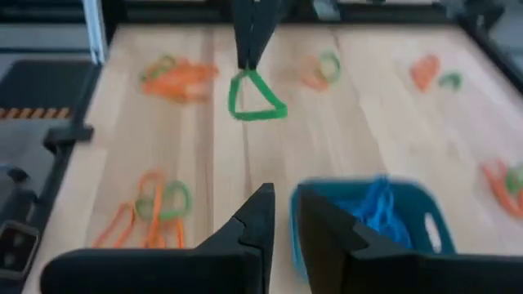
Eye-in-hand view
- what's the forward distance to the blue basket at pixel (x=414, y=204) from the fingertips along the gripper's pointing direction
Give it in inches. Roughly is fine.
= 6
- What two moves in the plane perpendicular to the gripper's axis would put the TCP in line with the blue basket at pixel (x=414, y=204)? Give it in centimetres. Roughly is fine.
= right by 16, down by 11
